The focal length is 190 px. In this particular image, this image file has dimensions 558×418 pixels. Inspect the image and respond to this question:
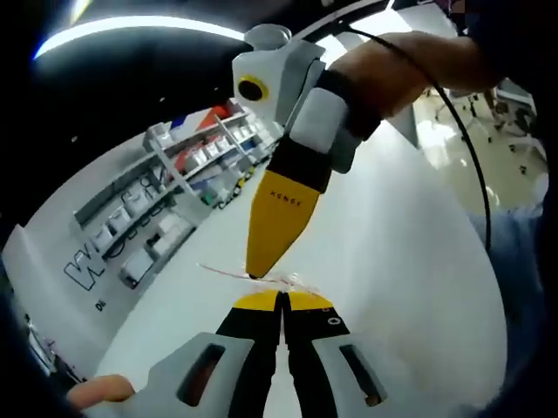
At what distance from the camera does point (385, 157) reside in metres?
0.331

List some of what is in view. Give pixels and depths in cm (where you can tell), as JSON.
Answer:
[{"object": "clear resealable bag", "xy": [296, 283]}, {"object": "white bench", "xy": [409, 261], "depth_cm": 13.7}]

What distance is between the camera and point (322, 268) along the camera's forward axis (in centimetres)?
21.0

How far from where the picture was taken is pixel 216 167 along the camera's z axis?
3.321 metres

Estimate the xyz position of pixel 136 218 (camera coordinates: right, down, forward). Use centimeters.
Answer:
(-165.1, 8.8, 160.3)

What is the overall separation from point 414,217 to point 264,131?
14.690ft

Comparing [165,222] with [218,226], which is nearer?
[218,226]

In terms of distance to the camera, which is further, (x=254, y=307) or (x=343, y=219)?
(x=343, y=219)

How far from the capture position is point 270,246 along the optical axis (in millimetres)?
94

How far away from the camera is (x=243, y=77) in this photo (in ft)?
0.411

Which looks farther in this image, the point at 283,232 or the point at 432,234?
the point at 432,234

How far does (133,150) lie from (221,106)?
254.0cm

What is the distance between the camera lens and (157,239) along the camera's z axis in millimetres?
2093

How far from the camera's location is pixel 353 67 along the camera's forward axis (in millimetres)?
108

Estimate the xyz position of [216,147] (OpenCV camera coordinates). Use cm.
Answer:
(-112.3, -107.5, 288.4)

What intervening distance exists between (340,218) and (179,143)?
2.870 m

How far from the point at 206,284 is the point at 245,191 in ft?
2.297

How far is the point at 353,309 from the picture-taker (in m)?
0.139
